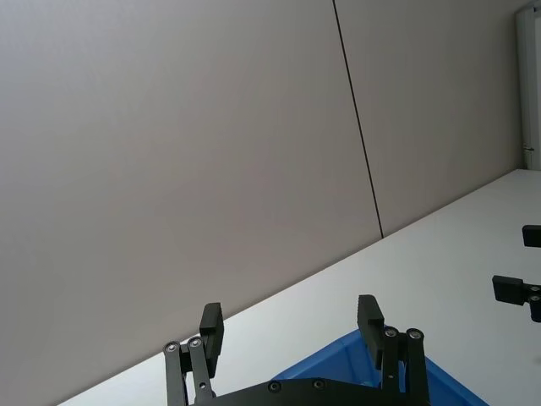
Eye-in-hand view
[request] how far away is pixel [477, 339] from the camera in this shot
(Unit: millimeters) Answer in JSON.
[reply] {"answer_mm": 388}
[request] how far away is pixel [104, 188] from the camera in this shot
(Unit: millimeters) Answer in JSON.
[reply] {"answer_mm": 459}
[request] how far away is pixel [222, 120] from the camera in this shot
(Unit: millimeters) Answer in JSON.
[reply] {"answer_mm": 514}
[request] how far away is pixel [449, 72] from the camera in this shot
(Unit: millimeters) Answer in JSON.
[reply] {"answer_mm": 673}
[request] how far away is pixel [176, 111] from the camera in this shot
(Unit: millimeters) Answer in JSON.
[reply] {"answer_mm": 484}
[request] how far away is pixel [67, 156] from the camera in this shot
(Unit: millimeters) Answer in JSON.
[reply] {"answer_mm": 435}
